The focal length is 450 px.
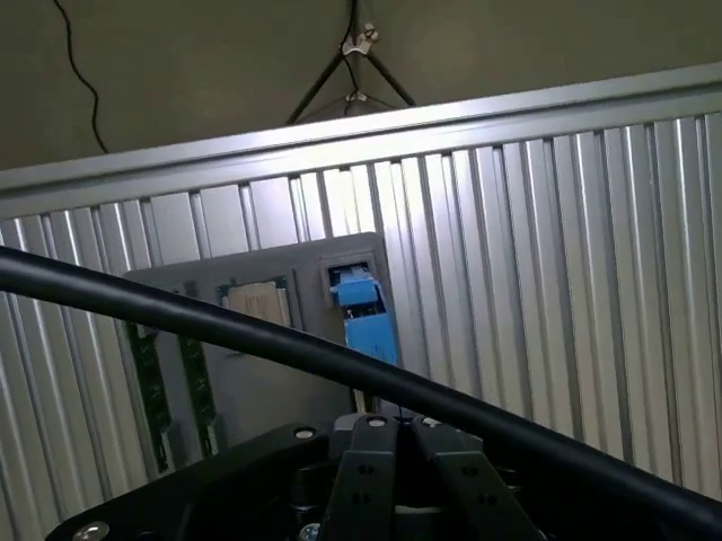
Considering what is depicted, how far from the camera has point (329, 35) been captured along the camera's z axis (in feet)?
3.740

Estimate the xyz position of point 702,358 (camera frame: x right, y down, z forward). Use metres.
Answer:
(0.282, 0.069, 0.362)

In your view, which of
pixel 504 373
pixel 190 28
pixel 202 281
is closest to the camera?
pixel 202 281

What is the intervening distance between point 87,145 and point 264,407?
1107 mm

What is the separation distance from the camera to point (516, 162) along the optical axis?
34.7cm

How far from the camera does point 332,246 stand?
34.3 centimetres

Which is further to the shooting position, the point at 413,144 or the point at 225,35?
the point at 225,35

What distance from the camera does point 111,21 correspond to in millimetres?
1132

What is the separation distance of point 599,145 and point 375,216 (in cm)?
18.9

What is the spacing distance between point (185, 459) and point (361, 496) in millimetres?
323

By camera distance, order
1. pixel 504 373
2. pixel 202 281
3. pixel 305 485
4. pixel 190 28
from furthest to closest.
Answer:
1. pixel 190 28
2. pixel 504 373
3. pixel 202 281
4. pixel 305 485

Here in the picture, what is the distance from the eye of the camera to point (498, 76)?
1.163 meters

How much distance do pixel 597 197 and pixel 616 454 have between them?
0.703 ft

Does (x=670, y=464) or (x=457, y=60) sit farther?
(x=457, y=60)

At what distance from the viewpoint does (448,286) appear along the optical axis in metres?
0.353

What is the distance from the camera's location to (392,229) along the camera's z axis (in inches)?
13.73

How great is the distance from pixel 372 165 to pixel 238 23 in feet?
3.356

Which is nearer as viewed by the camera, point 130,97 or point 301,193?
point 301,193

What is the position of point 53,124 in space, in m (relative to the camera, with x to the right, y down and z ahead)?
(-0.800, -0.393, 1.143)

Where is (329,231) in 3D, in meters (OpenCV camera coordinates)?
(-0.024, -0.034, 0.348)

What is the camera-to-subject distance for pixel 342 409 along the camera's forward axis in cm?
35.4

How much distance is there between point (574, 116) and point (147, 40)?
3.844 ft

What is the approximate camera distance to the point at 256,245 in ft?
1.138
